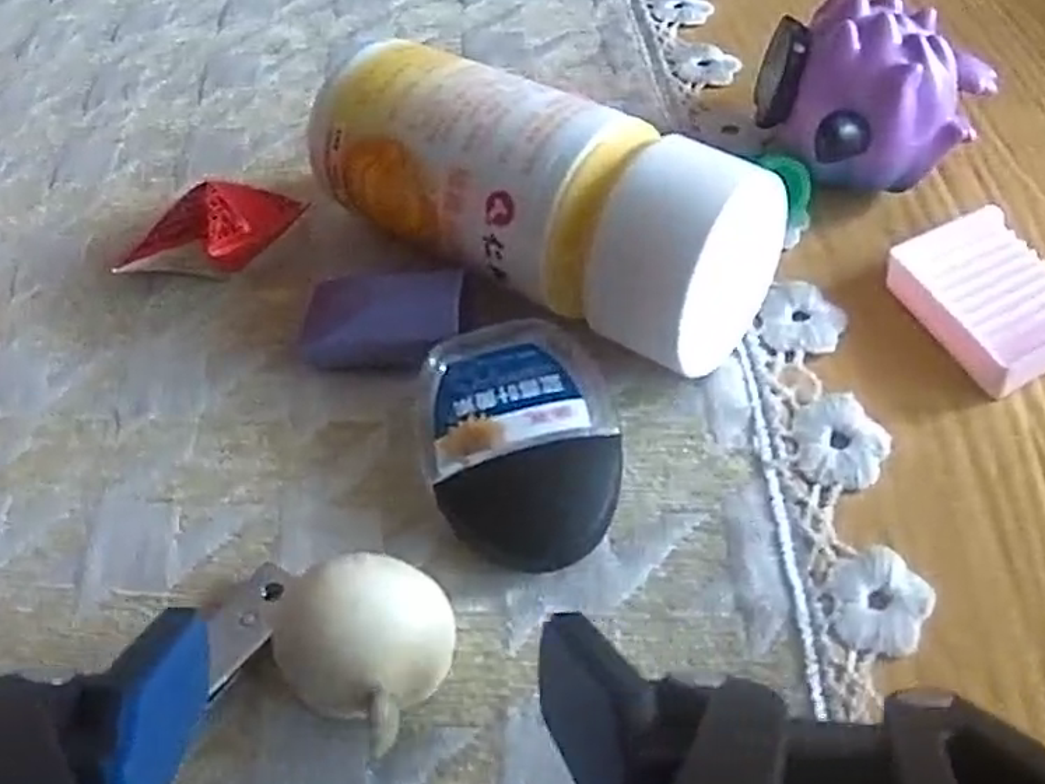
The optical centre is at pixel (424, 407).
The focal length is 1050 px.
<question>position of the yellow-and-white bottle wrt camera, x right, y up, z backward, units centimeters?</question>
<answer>(3.2, 3.8, -20.2)</answer>
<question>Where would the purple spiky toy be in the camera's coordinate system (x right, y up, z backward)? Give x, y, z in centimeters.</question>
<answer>(11.4, 6.4, -21.2)</answer>
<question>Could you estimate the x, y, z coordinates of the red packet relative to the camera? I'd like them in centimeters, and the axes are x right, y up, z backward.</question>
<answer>(-3.9, 3.8, -24.5)</answer>
